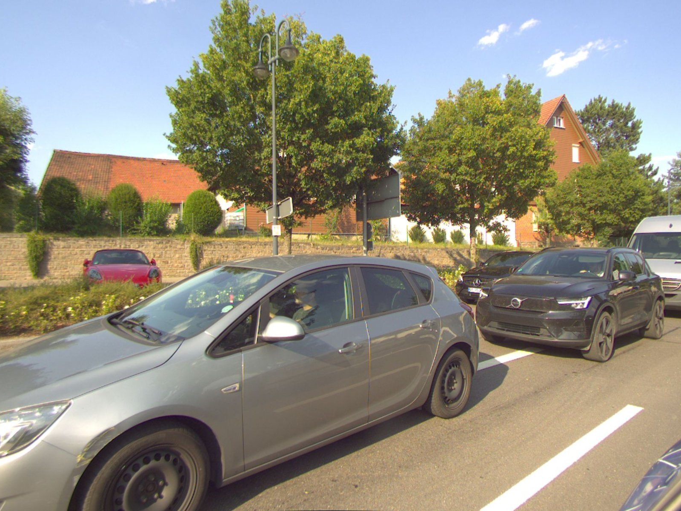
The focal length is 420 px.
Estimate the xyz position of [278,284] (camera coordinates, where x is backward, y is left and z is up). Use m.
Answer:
(-2.84, 0.42, -0.19)

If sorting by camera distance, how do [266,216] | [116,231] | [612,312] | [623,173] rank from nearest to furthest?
1. [612,312]
2. [266,216]
3. [116,231]
4. [623,173]

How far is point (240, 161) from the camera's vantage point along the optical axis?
1241 centimetres

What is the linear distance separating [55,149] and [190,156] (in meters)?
35.0

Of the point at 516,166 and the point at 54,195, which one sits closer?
the point at 516,166

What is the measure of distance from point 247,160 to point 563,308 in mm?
11077

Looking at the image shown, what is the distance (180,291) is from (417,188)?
52.9ft

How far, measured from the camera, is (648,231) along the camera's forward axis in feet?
38.7

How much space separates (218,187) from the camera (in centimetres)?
1521

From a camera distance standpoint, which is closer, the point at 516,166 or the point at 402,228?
the point at 516,166

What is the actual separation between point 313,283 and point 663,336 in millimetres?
7619

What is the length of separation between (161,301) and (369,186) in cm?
1103

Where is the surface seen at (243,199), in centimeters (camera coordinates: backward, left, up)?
(-1372, 318, 178)

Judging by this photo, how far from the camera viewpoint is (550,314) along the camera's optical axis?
19.5ft

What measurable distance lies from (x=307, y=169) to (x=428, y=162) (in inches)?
288

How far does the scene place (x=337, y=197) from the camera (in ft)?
43.0

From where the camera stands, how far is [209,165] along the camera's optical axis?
41.7ft

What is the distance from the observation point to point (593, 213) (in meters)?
23.6

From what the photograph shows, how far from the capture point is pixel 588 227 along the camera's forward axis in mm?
23840

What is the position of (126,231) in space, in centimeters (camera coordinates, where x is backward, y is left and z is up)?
(-2133, 1092, 117)

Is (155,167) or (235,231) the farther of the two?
(155,167)

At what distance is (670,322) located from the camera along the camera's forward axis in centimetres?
945

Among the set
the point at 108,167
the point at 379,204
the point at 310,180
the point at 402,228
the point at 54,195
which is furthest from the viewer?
the point at 108,167
